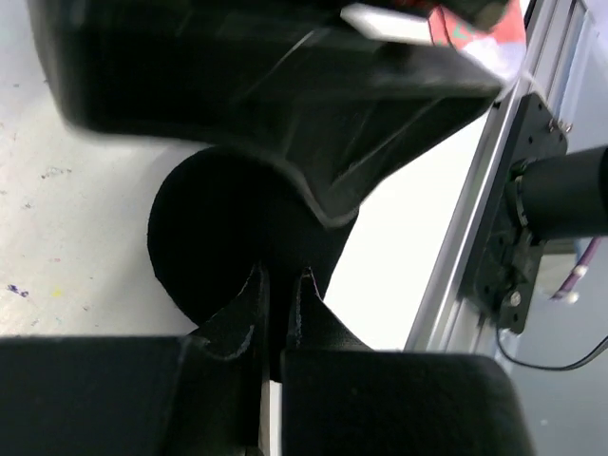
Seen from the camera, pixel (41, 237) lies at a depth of 13 centimetres.
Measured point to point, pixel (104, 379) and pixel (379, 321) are 19 centimetres apart.
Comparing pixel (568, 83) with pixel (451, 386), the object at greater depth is pixel (568, 83).
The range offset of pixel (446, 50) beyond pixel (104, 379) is 6 centimetres.
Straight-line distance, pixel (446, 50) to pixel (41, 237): 14 centimetres.
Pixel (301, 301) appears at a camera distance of 10 centimetres.
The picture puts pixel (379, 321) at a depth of 21 centimetres.
